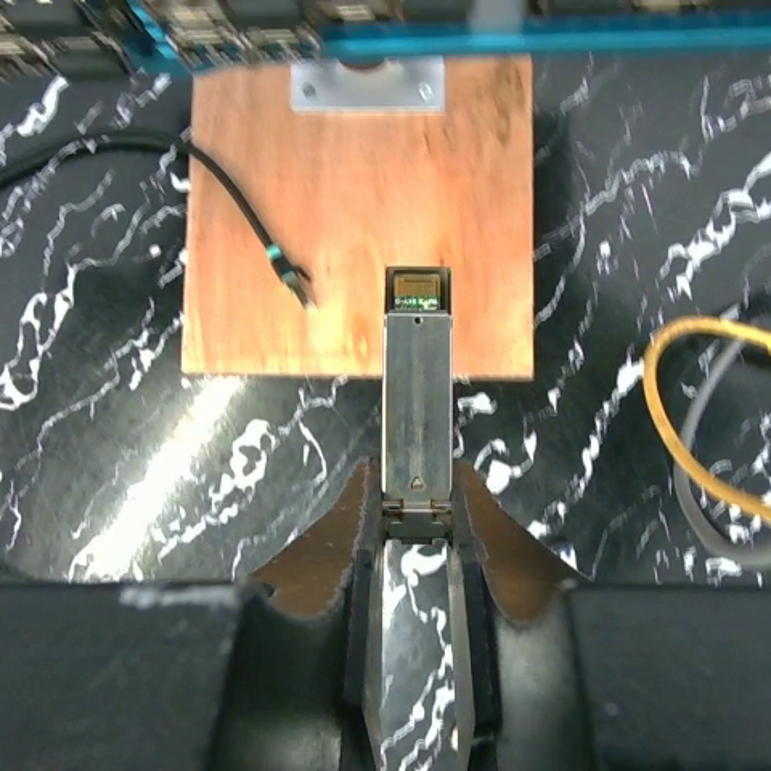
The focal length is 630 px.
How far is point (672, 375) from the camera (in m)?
0.411
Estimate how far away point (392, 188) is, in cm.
40.4
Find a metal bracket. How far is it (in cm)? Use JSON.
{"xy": [395, 84], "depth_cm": 40.6}
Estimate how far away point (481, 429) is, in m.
0.407
